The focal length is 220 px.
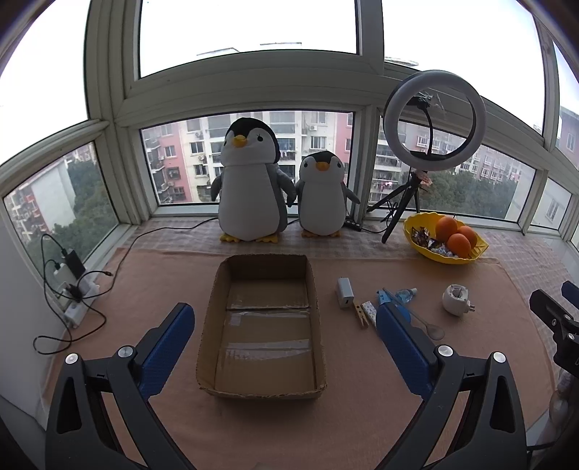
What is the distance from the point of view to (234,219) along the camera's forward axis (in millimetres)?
538

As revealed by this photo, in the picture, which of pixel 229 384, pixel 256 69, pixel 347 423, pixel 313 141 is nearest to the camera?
pixel 347 423

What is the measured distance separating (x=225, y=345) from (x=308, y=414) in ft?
0.58

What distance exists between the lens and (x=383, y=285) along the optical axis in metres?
0.44

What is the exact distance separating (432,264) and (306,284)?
340 mm

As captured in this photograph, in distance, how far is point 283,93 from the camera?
1.407 ft

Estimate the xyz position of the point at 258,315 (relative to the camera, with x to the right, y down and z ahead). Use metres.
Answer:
(-0.048, 0.136, 0.387)

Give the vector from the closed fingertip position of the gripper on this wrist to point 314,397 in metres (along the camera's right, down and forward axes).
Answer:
(0.041, 0.184, 0.121)

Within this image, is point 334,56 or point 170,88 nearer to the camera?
point 334,56

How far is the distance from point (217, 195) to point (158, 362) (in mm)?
529

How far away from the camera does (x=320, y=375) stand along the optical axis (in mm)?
263

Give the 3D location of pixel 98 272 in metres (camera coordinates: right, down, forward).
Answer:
(-0.525, 0.091, 0.460)

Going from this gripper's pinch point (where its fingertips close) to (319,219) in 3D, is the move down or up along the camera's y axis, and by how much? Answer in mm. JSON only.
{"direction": "up", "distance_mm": 87}

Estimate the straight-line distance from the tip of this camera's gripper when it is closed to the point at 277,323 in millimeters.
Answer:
268

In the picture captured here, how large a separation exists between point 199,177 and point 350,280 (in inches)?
21.04

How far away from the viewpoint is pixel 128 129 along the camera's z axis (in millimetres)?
490

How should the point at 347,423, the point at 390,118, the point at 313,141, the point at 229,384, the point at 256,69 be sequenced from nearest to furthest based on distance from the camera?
1. the point at 347,423
2. the point at 229,384
3. the point at 390,118
4. the point at 256,69
5. the point at 313,141

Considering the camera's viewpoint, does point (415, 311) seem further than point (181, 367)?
Yes

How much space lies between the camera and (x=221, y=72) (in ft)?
1.29

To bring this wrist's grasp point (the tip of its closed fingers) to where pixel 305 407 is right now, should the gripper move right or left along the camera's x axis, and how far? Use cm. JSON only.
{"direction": "right", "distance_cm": 3.0}

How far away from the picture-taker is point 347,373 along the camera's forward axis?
29.5 centimetres

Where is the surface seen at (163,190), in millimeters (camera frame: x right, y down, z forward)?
(-419, -174, 676)

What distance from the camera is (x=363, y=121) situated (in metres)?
0.47

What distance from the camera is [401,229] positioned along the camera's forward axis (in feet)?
1.99

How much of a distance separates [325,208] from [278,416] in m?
0.45

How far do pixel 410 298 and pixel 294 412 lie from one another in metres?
0.31

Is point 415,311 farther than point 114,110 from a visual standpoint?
No
